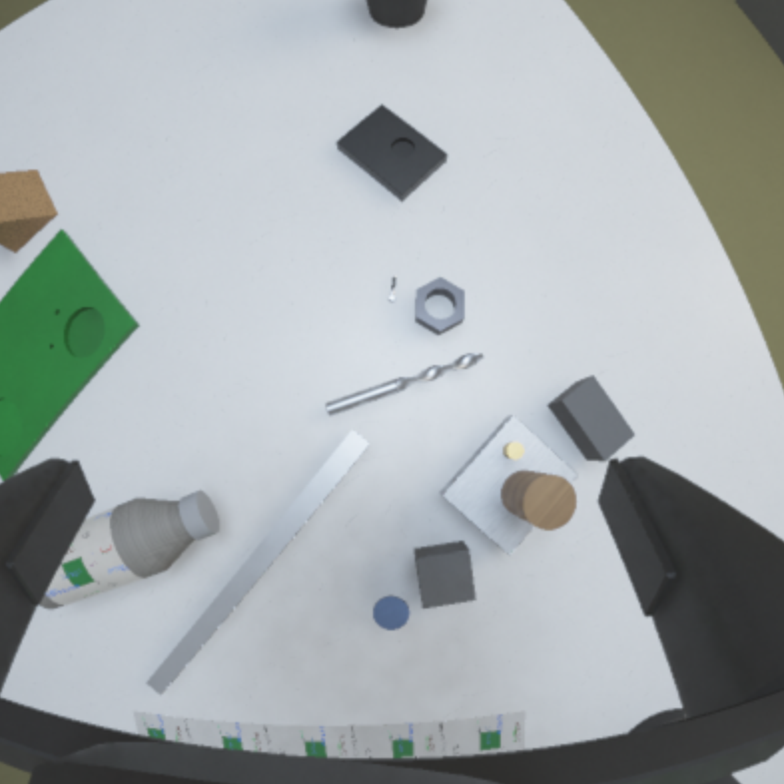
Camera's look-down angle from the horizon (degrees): 84
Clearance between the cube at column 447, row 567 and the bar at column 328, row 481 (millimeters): 66
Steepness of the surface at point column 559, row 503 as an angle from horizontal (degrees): 0
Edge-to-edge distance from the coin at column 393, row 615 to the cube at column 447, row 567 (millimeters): 11
